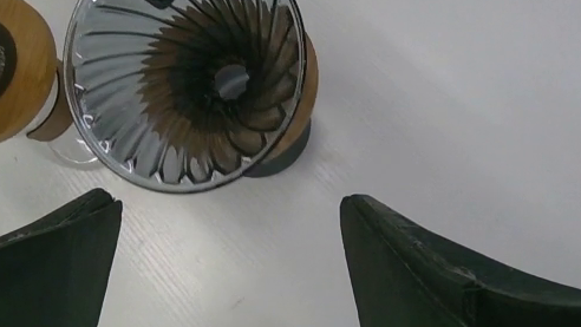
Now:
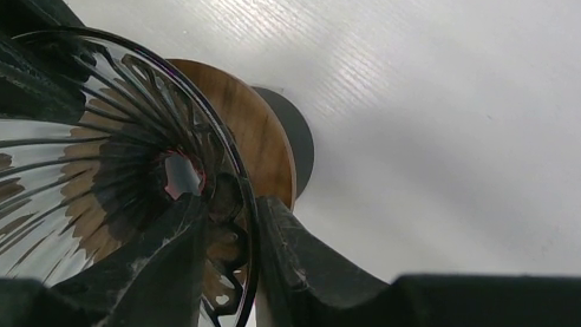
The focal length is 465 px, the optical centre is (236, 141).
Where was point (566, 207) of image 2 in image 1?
[514, 185]
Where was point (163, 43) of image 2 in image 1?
hidden
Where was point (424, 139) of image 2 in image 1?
[409, 125]
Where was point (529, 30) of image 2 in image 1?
[490, 52]
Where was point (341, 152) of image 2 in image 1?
[343, 129]
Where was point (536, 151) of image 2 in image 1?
[493, 141]
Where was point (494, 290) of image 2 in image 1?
on the gripper
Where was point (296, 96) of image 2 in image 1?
hidden
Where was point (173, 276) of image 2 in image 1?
on the gripper
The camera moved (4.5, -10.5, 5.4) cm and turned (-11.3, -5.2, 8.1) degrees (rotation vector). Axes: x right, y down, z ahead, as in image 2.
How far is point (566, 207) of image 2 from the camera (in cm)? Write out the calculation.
Match in image 1: (514, 185)
Lens distortion: small
Corrected for the turn = (514, 185) rotated by (11.3, 5.2, -8.1) degrees = (575, 47)
Shift in y = 47 - 207 = -160 px
Pixels from centre = 47 - 141 = -94 px
Depth = (focal length × move down - pixels from centre × move ahead) / shift = (465 × (-10.5) - (-94) × 5.4) / (-160) = (-4882.5 - (-507.6)) / (-160) = -4374.9 / (-160) = 27.3 cm
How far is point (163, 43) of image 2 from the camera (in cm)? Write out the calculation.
Match in image 1: hidden, so can't triangulate
Depth ≈ 33.5 cm
